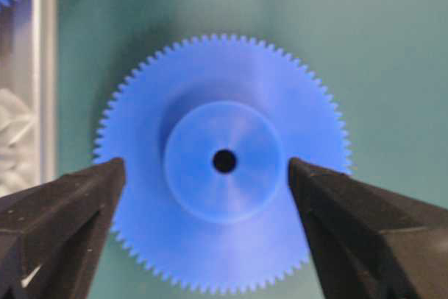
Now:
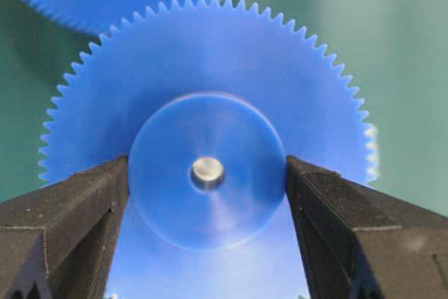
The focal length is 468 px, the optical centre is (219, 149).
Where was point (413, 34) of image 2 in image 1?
[281, 7]
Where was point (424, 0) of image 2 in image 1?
out of view
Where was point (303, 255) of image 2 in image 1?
moved
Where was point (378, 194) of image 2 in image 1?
on the gripper
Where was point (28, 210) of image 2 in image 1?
on the gripper
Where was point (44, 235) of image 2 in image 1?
on the gripper
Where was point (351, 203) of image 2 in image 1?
on the gripper
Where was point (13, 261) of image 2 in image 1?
on the gripper
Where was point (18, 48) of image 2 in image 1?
out of view
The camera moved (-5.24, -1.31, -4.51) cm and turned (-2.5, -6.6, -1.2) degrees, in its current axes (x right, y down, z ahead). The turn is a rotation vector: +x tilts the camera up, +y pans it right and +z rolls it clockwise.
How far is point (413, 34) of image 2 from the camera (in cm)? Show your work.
Match in image 1: (281, 7)
Lens distortion: small
Corrected for the turn = (281, 7) rotated by (2.5, 6.6, 1.2) degrees = (342, -17)
Disparity in x = 342 - 413 = -71 px
Pixels from centre = 342 - 219 = 123 px
Depth = (focal length * move right - pixels from centre * move ahead) / disparity = (468 * (-5.24) - 123 * (-4.51)) / (-71) = (-2452.32 - (-554.73)) / (-71) = -1897.59 / (-71) = 26.7 cm
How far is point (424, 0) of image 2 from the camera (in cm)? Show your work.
Match in image 1: out of view, so can't triangulate
Depth by eye ≈ 26.6 cm
